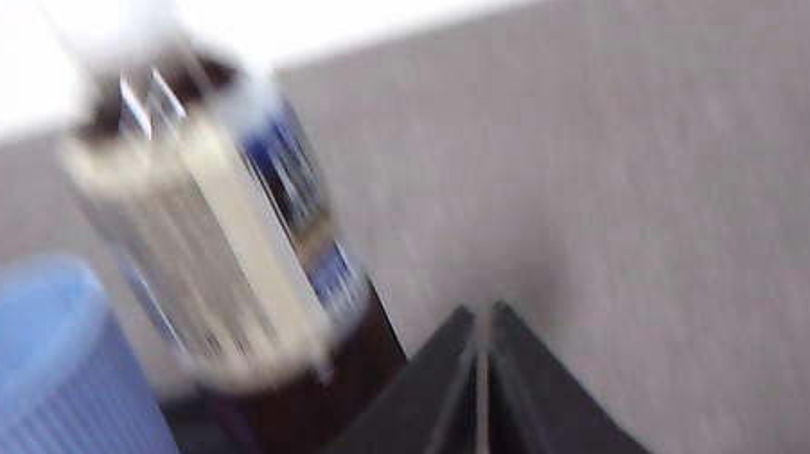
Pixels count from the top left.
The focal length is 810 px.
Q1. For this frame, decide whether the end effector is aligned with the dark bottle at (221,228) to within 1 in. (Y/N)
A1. N.

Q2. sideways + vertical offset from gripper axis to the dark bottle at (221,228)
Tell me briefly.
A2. Move 68 mm left and 28 mm down.

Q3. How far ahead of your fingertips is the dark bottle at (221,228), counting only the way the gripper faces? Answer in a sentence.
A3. Only counting the approach direction, the dark bottle at (221,228) is forward of the fingertip plane by 87 mm.

